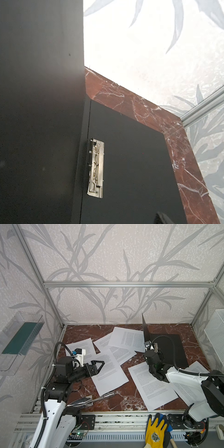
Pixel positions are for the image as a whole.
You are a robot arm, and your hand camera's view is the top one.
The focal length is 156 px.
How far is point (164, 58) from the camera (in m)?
0.441
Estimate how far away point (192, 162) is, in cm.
45.5
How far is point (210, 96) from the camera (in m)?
0.520
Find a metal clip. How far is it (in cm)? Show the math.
Location: (95, 169)
Endpoints: (94, 196), (97, 140)
Apparent size = √((97 − 94)² + (196 − 140)²) = 56 px
True size ≈ 8.8 cm
Distance = focal length × true size / apparent size = 156 × 8.8 / 56 = 24.5 cm
